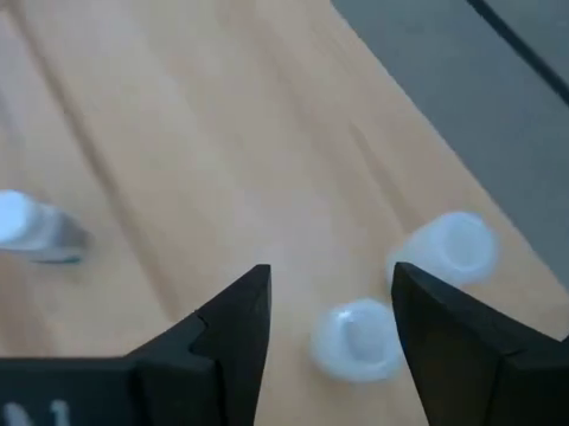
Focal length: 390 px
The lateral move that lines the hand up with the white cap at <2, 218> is 223mm to the left.
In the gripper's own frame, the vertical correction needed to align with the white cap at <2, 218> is 42mm down.
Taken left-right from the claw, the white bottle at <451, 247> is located 57mm to the right.
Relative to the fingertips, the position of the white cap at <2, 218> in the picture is higher.
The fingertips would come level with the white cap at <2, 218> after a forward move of 161mm.
